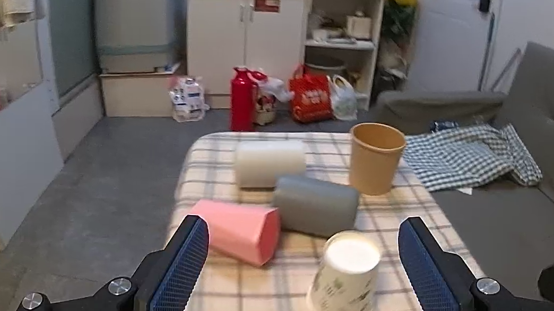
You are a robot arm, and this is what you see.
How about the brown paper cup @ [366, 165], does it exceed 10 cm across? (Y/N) N
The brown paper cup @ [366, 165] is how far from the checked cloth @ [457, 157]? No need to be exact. about 64 cm
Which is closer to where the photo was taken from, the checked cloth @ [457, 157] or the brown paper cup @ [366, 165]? the brown paper cup
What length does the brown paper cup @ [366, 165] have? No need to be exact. about 12 cm
